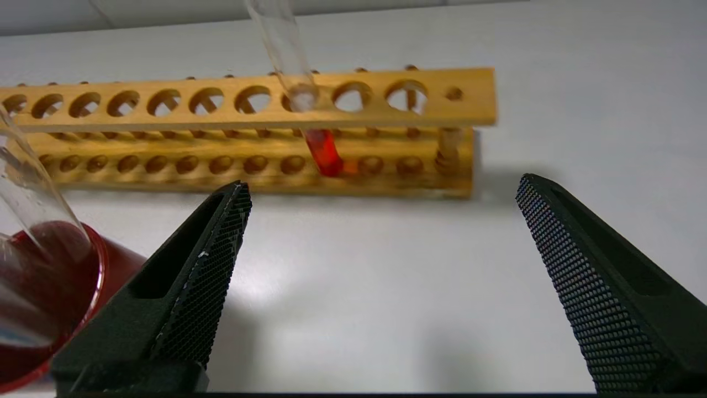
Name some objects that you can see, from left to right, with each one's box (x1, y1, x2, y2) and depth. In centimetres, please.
wooden test tube rack: [0, 67, 496, 198], 26.7 cm
red cup: [0, 224, 145, 394], 17.0 cm
clear test tube: [245, 0, 343, 177], 15.5 cm

